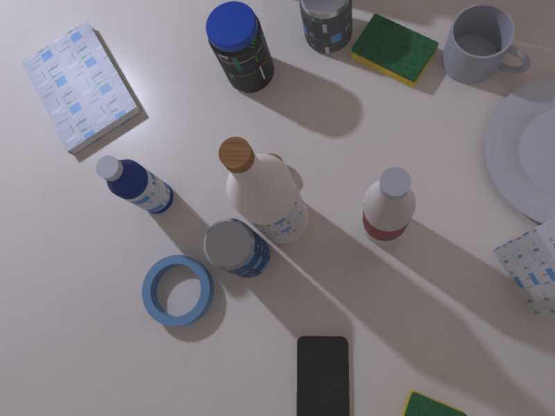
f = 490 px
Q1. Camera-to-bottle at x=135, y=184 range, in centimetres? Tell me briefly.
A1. 65.2 centimeters or so.

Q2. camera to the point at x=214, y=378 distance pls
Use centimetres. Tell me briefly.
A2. 69.9 centimeters.

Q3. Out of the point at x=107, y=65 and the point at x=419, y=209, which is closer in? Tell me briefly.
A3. Should be the point at x=419, y=209.

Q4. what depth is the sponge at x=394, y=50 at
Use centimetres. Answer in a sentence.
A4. The sponge at x=394, y=50 sits about 73.8 centimeters away.

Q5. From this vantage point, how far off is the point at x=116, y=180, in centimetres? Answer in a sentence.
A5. It's 63.2 centimeters away.

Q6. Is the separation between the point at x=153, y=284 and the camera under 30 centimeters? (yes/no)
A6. No

